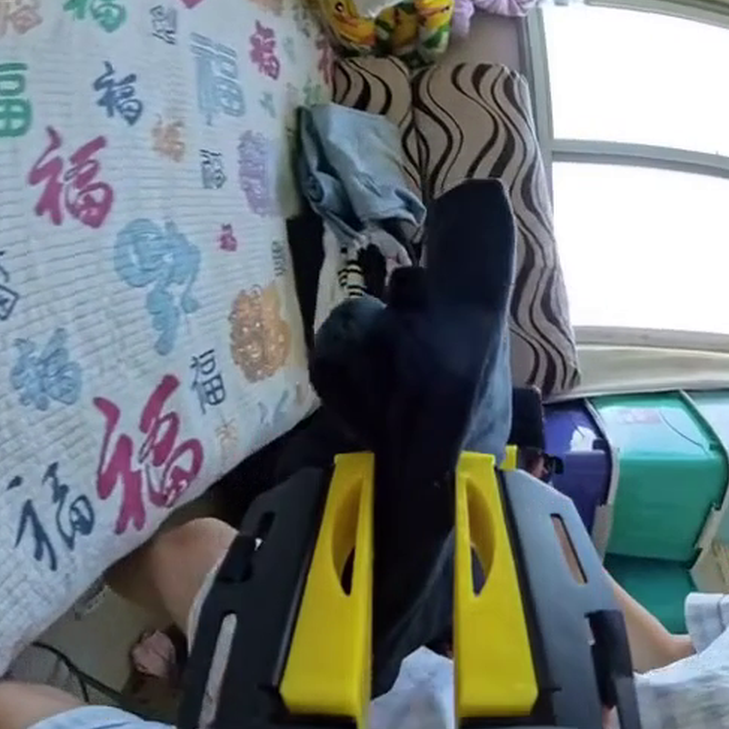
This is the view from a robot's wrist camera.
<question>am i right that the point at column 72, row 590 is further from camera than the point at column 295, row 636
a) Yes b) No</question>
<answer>a</answer>
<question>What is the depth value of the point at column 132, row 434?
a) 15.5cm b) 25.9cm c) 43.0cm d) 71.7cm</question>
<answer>c</answer>
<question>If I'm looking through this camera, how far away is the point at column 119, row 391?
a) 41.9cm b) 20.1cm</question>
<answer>a</answer>
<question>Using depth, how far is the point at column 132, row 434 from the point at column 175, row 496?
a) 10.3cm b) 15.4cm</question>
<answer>a</answer>
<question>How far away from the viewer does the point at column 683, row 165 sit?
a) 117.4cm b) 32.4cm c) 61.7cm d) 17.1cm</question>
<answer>a</answer>
